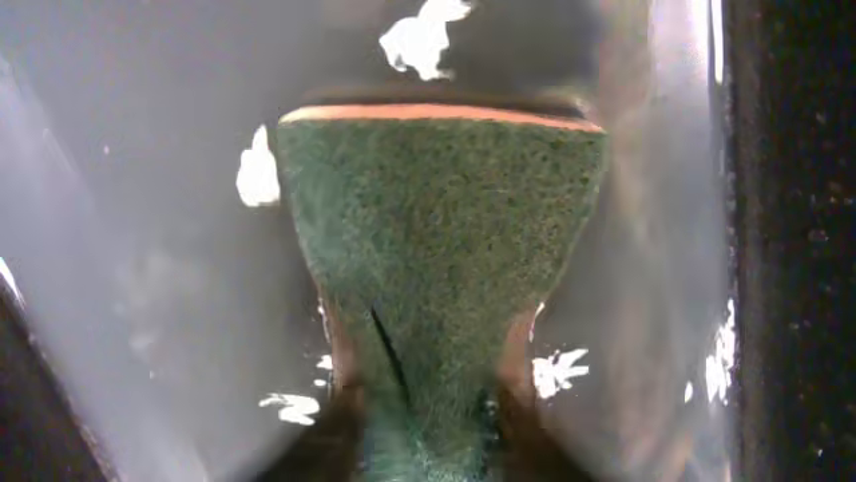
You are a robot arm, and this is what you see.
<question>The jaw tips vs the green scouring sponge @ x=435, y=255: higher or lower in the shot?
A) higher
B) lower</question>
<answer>B)</answer>
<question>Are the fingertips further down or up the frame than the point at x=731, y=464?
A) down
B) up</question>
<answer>B)</answer>
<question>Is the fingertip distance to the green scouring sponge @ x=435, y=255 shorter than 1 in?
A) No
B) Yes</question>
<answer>A)</answer>
